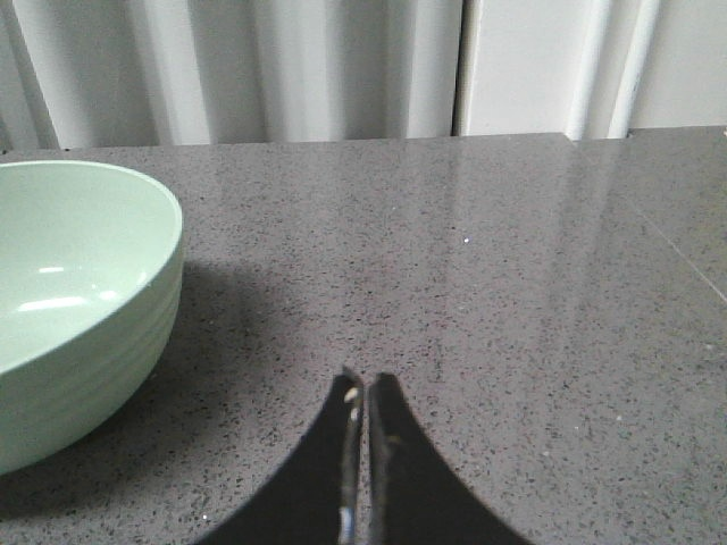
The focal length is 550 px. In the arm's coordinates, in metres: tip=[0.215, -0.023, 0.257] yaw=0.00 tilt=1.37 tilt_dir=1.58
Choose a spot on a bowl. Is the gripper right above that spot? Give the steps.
Bowl: pixel (68, 285)
Where the gripper would land: below the image
Error right in the image: about -0.193 m
Error up in the image: about 0.216 m
Image right, in the arm's axes = (cos(yaw), sin(yaw)) = (cos(0.00), sin(0.00)) = (1.000, 0.000)
Image up, in the arm's axes = (-sin(yaw), cos(yaw)) = (0.000, 1.000)
Move = error right * image right + error up * image up = -0.193 * (1.000, 0.000) + 0.216 * (0.000, 1.000) = (-0.193, 0.216) m
Target = tip + move = (0.215, -0.023) + (-0.193, 0.216) = (0.022, 0.193) m
Length of the move = sqrt((-0.193)^2 + 0.216^2) = 0.290 m
Lined up (within 0.02 m)? 0.290 >= 0.02, so no
